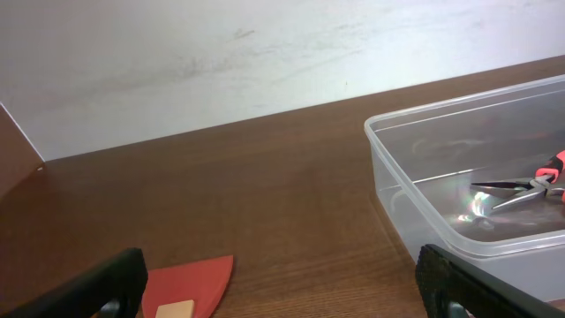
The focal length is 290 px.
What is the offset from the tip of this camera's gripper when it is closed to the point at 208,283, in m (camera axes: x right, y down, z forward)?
(-0.073, 0.087, 0.185)

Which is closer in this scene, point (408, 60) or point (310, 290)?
point (310, 290)

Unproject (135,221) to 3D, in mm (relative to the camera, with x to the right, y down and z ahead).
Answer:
(-207, 86, 398)

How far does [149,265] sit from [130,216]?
113 mm

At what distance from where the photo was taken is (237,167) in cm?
46.5

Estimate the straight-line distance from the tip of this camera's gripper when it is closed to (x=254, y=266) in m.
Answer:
0.218

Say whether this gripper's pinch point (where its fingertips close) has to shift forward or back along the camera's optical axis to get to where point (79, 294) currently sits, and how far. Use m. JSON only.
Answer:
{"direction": "back", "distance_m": 0.030}

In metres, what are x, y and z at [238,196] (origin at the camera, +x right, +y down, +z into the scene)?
(-0.063, 0.051, 0.401)

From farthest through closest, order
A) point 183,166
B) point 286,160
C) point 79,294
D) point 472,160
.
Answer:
point 183,166, point 286,160, point 472,160, point 79,294

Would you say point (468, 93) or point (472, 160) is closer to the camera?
point (472, 160)

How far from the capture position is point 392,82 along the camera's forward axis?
599 millimetres

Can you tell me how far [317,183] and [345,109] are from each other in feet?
0.764

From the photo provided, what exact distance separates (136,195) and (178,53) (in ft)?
0.908

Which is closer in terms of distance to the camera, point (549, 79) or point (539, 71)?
point (549, 79)

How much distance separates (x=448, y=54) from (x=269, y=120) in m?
0.388

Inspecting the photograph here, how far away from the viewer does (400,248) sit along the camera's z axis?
0.924 ft

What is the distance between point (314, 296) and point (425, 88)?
49.0 cm

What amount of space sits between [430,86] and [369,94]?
0.122 m

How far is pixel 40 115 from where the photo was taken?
1.917ft

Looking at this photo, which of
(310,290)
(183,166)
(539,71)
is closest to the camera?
(310,290)

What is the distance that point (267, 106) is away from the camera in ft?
1.986

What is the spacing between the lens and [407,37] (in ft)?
1.822

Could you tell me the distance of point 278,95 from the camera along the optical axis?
596 mm

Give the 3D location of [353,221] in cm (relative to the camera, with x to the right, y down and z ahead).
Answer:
(7.8, 6.9, 32.2)

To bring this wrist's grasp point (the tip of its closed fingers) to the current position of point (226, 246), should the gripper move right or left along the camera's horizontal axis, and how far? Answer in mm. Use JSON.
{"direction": "left", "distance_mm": 65}

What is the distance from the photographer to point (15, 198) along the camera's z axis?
522 millimetres

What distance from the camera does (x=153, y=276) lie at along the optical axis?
0.301m
